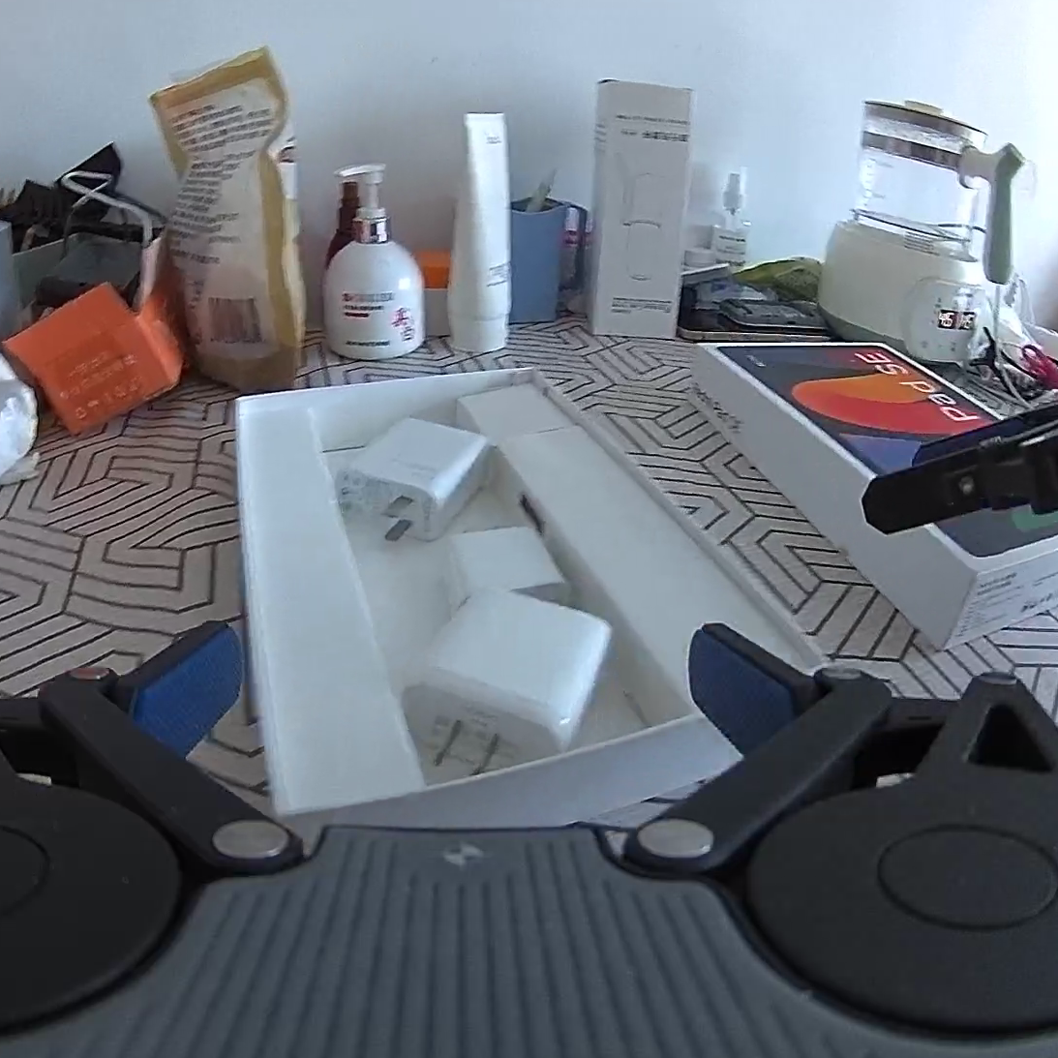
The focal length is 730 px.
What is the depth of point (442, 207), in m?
0.623
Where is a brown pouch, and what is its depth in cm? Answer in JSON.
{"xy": [233, 221], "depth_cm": 41.6}
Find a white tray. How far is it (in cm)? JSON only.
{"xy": [296, 598], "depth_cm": 24.5}
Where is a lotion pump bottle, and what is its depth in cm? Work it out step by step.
Location: (374, 288)
Opposite edges: (368, 164), (376, 360)
Span in the image = √((376 − 368)² + (360 − 164)²) = 196 px
Real span ≈ 14.6 cm
Depth = focal length × real span / span in the image = 730 × 14.6 / 196 = 54.4 cm
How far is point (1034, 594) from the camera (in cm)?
25.7
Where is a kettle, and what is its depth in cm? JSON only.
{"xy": [925, 230], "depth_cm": 52.8}
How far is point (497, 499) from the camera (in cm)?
35.5
